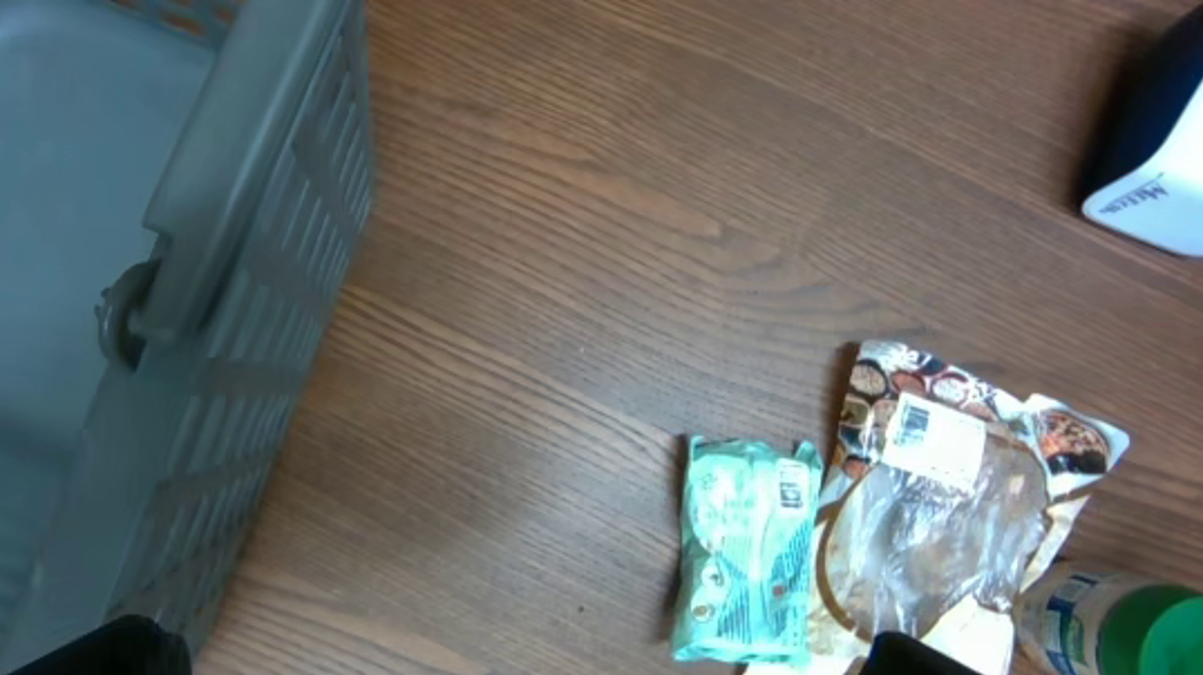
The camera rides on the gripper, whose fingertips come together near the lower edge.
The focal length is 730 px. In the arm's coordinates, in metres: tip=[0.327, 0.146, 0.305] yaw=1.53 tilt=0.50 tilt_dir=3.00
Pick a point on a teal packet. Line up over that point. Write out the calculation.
Teal packet: at (752, 483)
Going straight down, the gripper lands at: (479, 487)
Error right in the image ≈ 0.145 m
Error up in the image ≈ 0.004 m
Image right, in the arm's axes = (cos(yaw), sin(yaw)) = (cos(1.53), sin(1.53)) = (0.041, 0.999)
Image up, in the arm's axes = (-sin(yaw), cos(yaw)) = (-0.999, 0.041)
Move = error right · image right + error up · image up = 0.145 · (0.041, 0.999) + 0.004 · (-0.999, 0.041) = (0.002, 0.145) m
New position = tip + move = (0.327, 0.146) + (0.002, 0.145) = (0.329, 0.291) m
Length of the move = √(0.002² + 0.145²) = 0.145 m
Lined up before the move (within 0.02 m)? 0.145 ≥ 0.02, so no
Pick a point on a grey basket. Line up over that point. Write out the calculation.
Grey basket: at (52, 141)
Going straight down, the gripper lands at: (479, 487)
Error right in the image ≈ -0.229 m
Error up in the image ≈ 0.182 m
Image right, in the arm's axes = (cos(yaw), sin(yaw)) = (cos(1.53), sin(1.53)) = (0.041, 0.999)
Image up, in the arm's axes = (-sin(yaw), cos(yaw)) = (-0.999, 0.041)
Move = error right · image right + error up · image up = -0.229 · (0.041, 0.999) + 0.182 · (-0.999, 0.041) = (-0.191, -0.221) m
New position = tip + move = (0.327, 0.146) + (-0.191, -0.221) = (0.136, -0.075) m
Length of the move = √((-0.191)² + (-0.221)²) = 0.292 m
Lined up before the move (within 0.02 m)? 0.292 ≥ 0.02, so no
